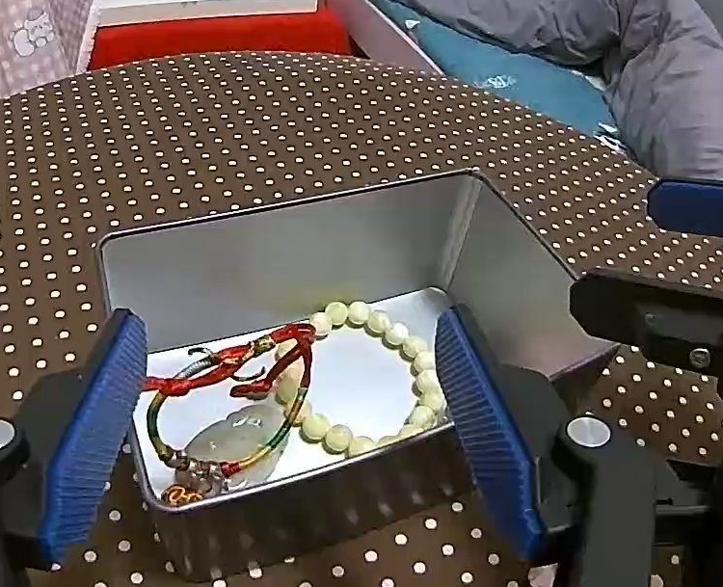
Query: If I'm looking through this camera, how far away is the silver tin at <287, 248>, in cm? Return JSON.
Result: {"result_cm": 20.9}
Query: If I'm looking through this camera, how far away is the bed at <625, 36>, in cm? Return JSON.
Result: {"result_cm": 102.2}
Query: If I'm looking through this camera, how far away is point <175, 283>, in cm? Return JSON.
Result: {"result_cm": 19.7}
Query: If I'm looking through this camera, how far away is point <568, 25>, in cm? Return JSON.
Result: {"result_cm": 109.9}
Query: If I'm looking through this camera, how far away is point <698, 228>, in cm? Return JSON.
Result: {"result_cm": 17.6}
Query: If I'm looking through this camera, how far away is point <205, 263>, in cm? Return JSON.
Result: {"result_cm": 19.6}
